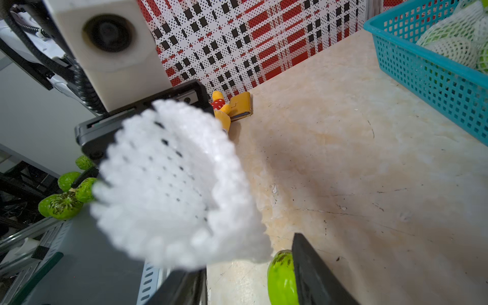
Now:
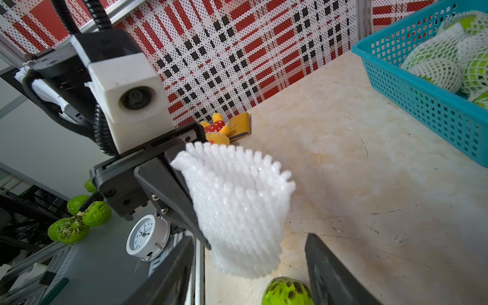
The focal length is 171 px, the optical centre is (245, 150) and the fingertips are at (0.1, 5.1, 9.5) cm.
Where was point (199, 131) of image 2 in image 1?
[201, 93]
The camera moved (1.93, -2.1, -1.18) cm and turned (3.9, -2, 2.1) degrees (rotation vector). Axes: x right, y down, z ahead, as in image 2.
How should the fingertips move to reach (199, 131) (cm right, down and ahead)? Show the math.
Match in image 1: (201, 93)
Lens distortion: small
Without the rotation = (201, 93) rotated by (-3.9, 2, -2.1) degrees = (206, 108)
Shift in y = 108 - 131 = -23 px
Pixels from centre = 108 - 150 = -42 px
Depth = (focal length * move down - pixels from centre * move ahead) / shift = (171 * (-2.1) - (-42) * (-1.18)) / (-23) = (-359.1 - 49.56) / (-23) = -408.66 / (-23) = 17.8 cm
Right of the camera ≈ -4.8 cm
Down from the camera ≈ -1.8 cm
Offset = (right, down, depth) - fingertips = (-4.8, -1.8, 17.8) - (0.1, 5.1, 9.5) = (-4.9, -6.9, 8.3) cm
Between the fingers? no
